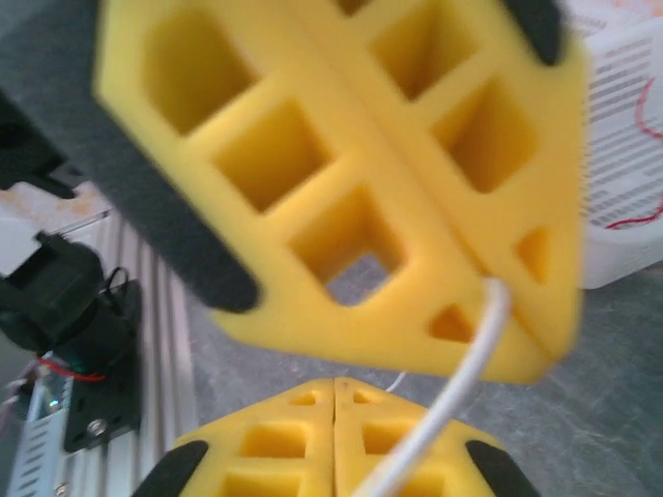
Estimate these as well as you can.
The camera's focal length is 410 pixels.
[request] Point 234,315 and point 206,391: how much farther off is the second one? [cm] Tell me briefly.
[reply] About 32.7 centimetres.
[request] I need to know which is nearer the camera, point 589,386 or point 62,206. Tell me briefly.
[reply] Point 589,386, I think.
[request] Find the distance between point 19,368 and the camera. [cm] Answer in a sentence.
[reply] The camera is 46.5 centimetres from point 19,368.
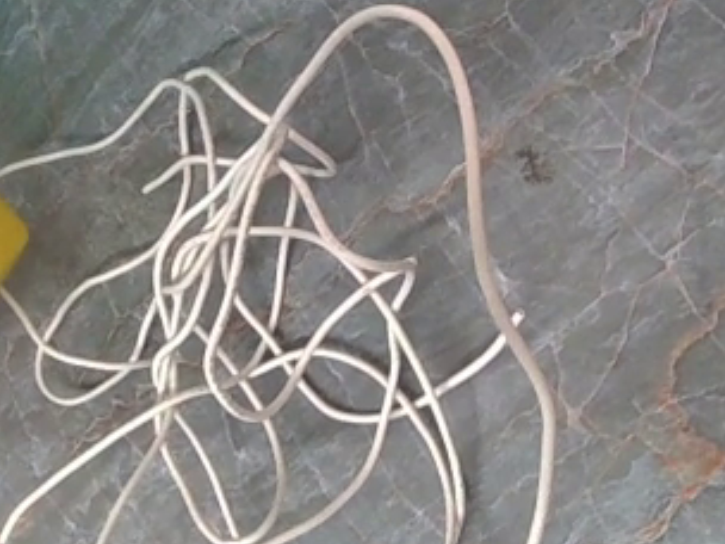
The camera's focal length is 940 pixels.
[request] Point 688,172 and point 120,25: how much farther off is the second one? [cm] Tell me briefly.
[reply] About 7.4 centimetres.
[request] Find the distance between point 702,497 and the camera. [cm] Answer in a sentence.
[reply] The camera is 16.8 centimetres from point 702,497.
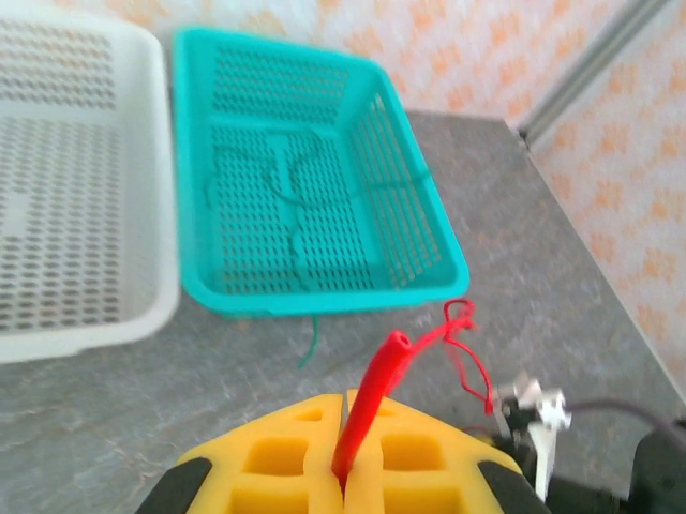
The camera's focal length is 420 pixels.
[request] Point 202,371 and point 575,186: how much farther off is the second one? [cm] Tell me briefly.
[reply] About 39.9 centimetres.
[request] Find the distance between point 512,129 and the camera. [cm] Answer in a sentence.
[reply] The camera is 82.8 centimetres from point 512,129.
